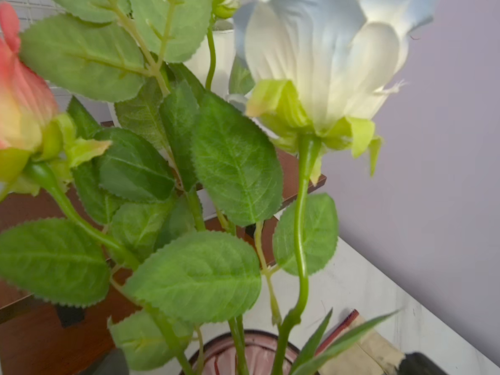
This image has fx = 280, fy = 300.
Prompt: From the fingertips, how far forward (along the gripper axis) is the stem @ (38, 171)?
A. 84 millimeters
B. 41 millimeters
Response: B. 41 millimeters

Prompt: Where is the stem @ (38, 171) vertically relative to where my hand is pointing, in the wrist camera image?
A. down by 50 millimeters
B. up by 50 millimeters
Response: B. up by 50 millimeters

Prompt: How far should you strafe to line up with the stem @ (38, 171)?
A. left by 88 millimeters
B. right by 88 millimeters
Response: A. left by 88 millimeters

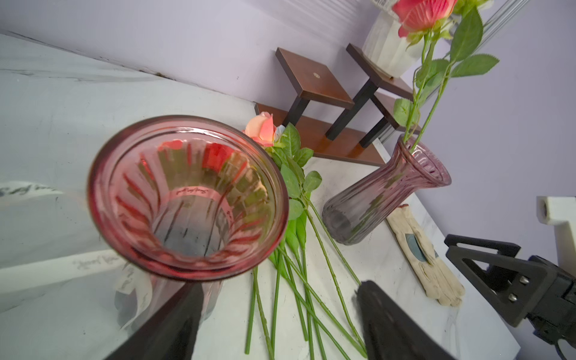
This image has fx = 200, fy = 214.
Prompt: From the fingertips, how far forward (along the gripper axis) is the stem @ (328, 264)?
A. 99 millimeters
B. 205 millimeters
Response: B. 205 millimeters

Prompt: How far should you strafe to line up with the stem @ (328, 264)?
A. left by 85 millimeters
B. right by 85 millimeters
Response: B. right by 85 millimeters

